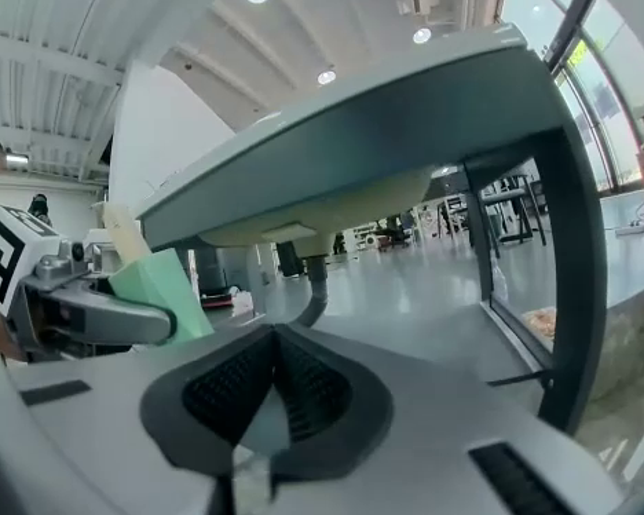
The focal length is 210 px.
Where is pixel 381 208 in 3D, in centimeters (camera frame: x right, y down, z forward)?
(9.2, -7.2, 31.2)

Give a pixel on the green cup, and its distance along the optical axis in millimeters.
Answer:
(156,287), 128 millimeters

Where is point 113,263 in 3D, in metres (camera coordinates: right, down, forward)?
(-0.819, 0.059, 0.584)

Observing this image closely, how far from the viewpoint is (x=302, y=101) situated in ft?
0.573

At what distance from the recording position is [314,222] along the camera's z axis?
1.009ft

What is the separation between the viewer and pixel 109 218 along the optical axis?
147mm

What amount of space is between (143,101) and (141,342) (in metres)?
2.166

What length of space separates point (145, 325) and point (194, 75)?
22.159ft

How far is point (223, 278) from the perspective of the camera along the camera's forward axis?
1309 millimetres

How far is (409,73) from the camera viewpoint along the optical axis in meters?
0.137

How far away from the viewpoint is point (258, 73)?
174.55 inches

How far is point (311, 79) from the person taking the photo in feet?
16.924

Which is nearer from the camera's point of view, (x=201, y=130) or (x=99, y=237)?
(x=99, y=237)

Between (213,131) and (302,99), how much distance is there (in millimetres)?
3785

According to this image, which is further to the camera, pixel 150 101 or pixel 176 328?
pixel 150 101

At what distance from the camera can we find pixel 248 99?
5.224m

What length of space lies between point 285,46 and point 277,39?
0.331 m

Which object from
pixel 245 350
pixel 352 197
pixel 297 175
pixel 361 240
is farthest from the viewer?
pixel 361 240
